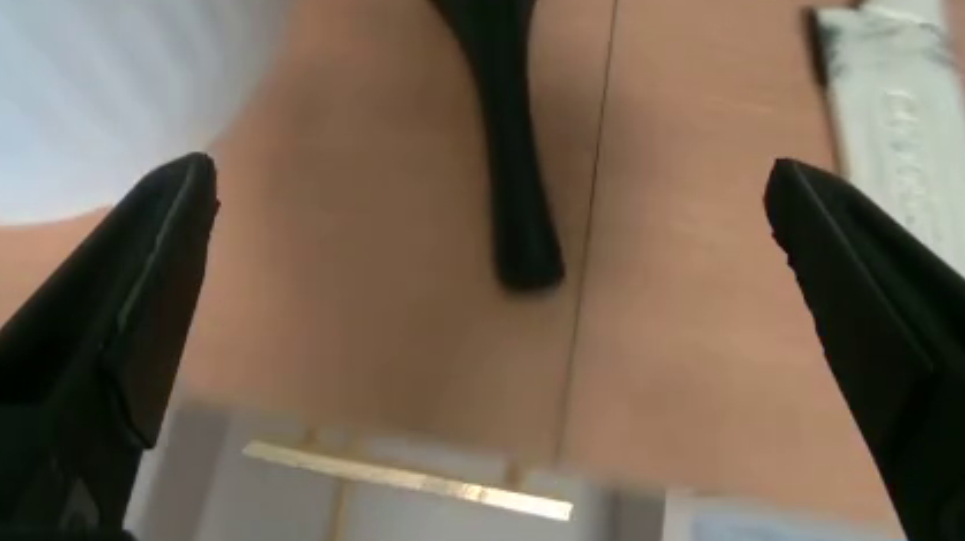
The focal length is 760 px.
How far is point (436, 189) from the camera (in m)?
0.24
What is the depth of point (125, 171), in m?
0.25
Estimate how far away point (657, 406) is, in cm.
21.6
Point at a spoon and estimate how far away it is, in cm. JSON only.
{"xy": [496, 107], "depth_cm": 25.0}
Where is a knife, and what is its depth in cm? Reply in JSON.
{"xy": [901, 63], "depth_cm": 26.3}
